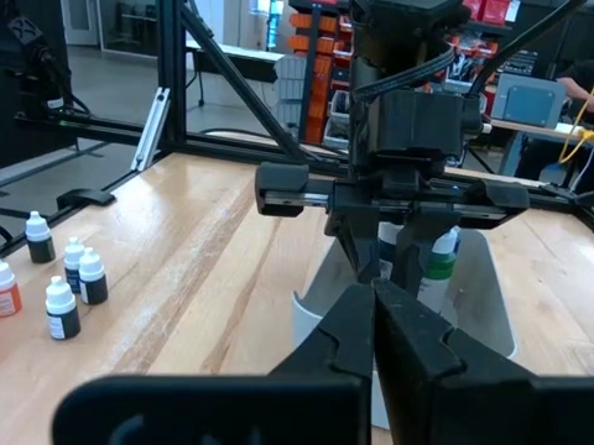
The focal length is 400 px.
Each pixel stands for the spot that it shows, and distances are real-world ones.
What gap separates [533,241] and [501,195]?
362mm

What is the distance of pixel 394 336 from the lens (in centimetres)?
7.9

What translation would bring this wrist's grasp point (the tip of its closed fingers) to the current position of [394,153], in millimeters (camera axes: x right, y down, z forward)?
(40, -61, 137)

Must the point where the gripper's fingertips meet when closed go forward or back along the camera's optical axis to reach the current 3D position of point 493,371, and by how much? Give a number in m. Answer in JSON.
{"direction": "back", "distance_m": 0.051}

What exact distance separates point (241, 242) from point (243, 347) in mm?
168

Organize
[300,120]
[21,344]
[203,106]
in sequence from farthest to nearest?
[203,106] > [300,120] > [21,344]

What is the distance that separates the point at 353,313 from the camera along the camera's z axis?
0.08 meters

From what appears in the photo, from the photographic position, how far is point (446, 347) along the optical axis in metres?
0.07

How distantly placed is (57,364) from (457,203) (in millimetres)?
296

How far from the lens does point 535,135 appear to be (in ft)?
6.59

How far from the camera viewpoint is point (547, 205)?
0.68 metres

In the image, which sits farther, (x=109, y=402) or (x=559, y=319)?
(x=559, y=319)

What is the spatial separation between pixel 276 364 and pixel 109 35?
530.1 centimetres

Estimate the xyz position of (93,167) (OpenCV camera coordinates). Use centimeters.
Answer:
(-133.0, -36.2, 276.5)

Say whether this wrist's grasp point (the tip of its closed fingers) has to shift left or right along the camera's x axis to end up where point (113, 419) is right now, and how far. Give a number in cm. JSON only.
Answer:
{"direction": "left", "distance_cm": 3.7}

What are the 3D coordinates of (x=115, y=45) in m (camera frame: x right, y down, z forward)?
(-2.039, -2.010, 4.732)

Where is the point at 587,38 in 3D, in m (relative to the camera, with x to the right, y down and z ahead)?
(2.709, -1.721, 3.513)

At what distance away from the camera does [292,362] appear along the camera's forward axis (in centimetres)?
6.3

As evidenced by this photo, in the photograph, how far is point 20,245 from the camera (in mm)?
418

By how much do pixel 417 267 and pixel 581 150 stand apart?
2.36 m

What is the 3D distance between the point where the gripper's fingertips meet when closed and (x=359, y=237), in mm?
151

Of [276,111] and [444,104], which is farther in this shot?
[276,111]

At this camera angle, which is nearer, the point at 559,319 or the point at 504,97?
the point at 559,319

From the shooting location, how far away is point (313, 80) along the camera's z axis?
2410mm

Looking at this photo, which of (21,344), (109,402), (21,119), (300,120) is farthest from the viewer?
(300,120)

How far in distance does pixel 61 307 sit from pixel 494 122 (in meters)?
2.22

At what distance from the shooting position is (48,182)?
8.115 feet
